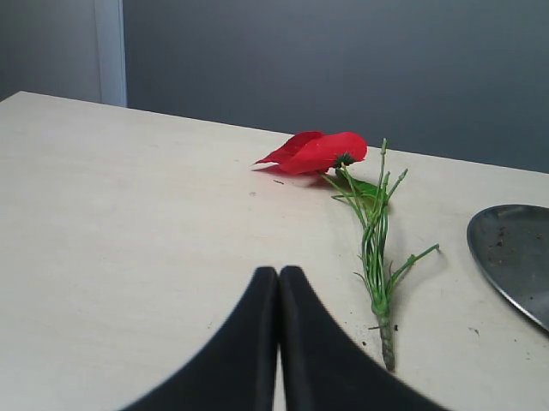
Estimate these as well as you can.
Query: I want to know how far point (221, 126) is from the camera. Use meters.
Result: 0.715 m
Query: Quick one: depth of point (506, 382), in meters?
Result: 0.341 m
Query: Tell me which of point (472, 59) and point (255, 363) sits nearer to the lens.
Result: Point (255, 363)
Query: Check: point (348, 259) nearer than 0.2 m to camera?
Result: No
